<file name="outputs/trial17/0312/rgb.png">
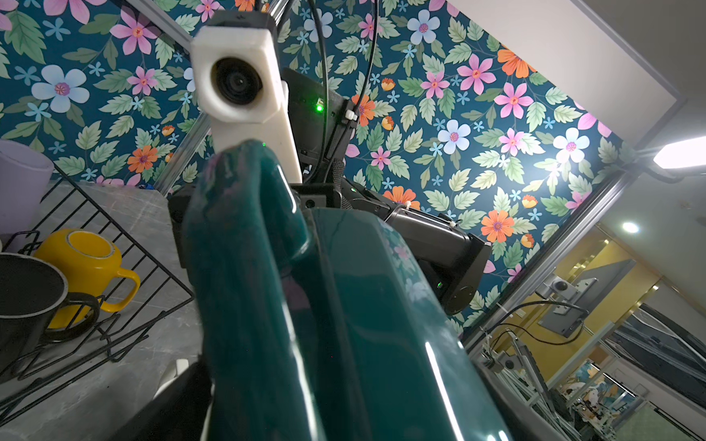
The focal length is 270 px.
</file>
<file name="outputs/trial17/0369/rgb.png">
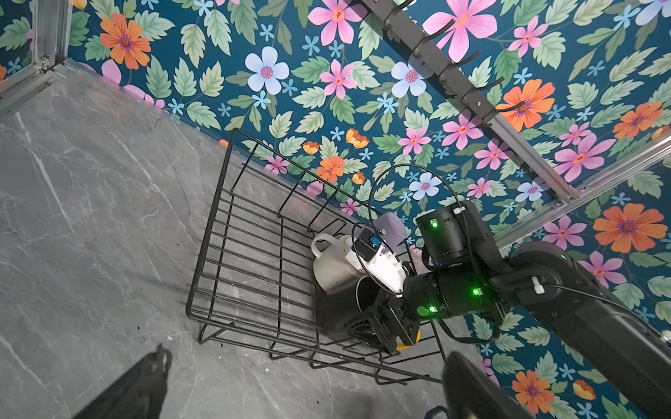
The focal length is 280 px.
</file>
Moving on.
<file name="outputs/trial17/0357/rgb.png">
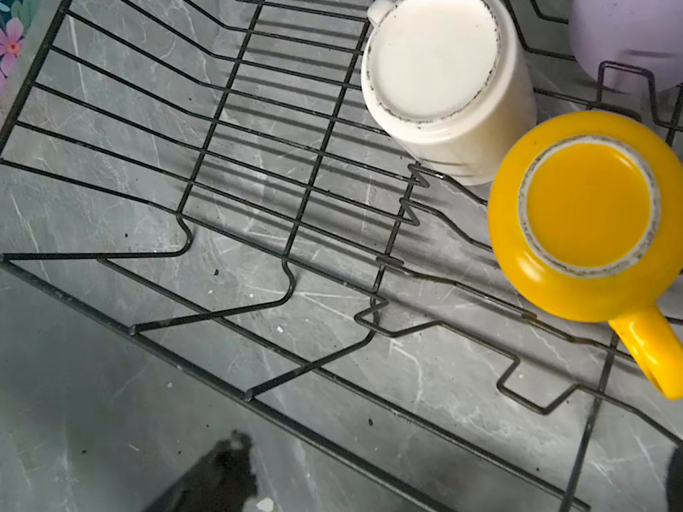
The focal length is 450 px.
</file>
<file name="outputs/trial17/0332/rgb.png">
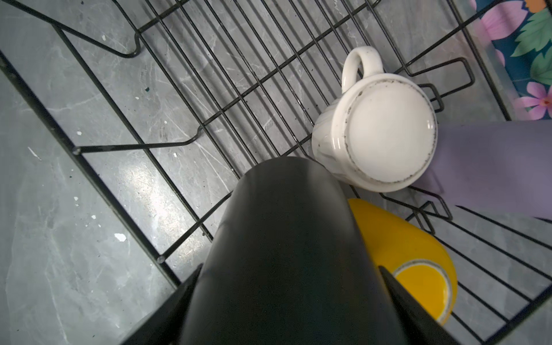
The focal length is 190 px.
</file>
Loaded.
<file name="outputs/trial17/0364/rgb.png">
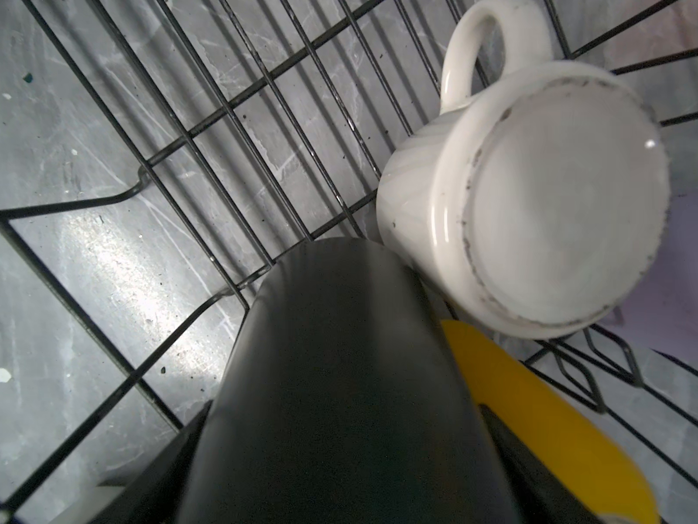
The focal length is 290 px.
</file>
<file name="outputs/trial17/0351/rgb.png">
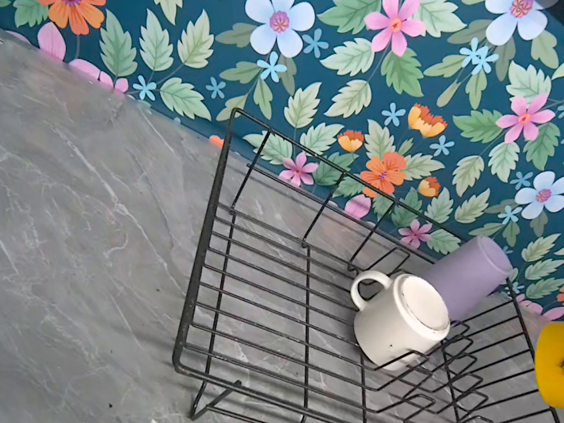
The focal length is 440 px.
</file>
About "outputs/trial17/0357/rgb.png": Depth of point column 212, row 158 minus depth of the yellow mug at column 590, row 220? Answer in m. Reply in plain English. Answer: by 0.271 metres
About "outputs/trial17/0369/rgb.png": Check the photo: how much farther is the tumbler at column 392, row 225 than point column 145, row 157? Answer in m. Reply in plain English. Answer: It's 0.118 metres deeper.
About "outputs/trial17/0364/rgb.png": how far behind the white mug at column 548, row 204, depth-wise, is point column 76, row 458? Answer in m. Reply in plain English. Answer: Estimated 0.104 metres.
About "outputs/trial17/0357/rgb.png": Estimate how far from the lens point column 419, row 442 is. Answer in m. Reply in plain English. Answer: That's 0.302 metres.
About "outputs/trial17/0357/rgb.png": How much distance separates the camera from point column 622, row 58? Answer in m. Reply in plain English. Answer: I'd say 0.207 metres.
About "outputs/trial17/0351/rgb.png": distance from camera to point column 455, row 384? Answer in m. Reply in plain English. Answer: Roughly 0.599 metres from the viewpoint.
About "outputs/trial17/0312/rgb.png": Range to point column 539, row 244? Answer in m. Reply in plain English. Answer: About 0.792 metres.
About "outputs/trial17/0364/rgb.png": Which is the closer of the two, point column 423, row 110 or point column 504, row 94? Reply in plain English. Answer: Looks like point column 504, row 94.
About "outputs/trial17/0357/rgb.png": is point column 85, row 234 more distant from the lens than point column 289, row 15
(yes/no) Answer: yes
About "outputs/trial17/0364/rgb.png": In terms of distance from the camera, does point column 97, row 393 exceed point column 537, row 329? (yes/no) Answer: yes
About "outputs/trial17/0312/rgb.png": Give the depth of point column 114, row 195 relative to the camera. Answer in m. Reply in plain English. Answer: Somewhere near 0.629 metres.
